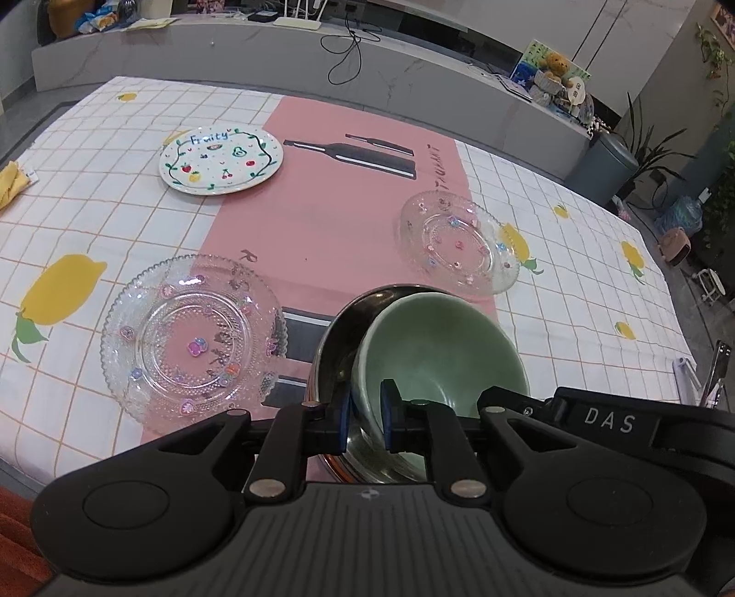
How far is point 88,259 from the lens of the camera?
245 mm

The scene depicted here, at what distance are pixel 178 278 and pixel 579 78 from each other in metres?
1.953

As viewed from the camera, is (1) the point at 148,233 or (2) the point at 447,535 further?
(1) the point at 148,233

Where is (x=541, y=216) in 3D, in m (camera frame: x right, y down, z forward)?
(0.273, -0.143, 0.479)

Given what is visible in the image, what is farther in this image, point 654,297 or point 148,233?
point 654,297

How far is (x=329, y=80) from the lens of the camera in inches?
48.66

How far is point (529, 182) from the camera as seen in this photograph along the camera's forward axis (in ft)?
1.748

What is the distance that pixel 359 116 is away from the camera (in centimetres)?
48.9

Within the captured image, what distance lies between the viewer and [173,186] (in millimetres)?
300

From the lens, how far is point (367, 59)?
1159 mm

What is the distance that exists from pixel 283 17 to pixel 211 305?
153.6 centimetres

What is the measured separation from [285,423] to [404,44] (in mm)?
1689

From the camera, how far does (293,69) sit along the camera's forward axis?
3.896 feet

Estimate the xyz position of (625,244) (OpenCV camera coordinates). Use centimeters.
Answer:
(53.0, -13.1, 55.4)

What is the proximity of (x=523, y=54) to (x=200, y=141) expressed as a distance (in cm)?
166.7

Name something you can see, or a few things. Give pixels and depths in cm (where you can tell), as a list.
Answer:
- pale green bowl [441, 349]: 19.1 cm
- grey counter [276, 50]: 110.9 cm
- lemon-print checked tablecloth [574, 284]: 41.4 cm
- clear glass plate [193, 340]
- yellow cloth [12, 182]
- steel bowl [340, 349]

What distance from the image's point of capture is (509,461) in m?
0.071

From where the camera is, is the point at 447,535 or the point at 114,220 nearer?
the point at 447,535
